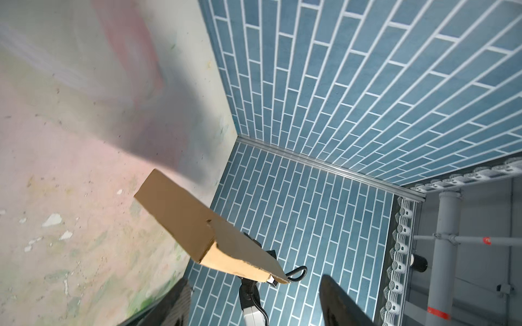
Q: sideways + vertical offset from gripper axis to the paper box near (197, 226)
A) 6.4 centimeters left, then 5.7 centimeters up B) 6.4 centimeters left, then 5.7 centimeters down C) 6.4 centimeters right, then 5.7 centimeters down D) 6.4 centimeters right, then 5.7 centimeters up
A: B
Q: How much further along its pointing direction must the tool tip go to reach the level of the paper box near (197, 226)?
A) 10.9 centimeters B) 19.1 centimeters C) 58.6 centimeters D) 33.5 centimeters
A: A
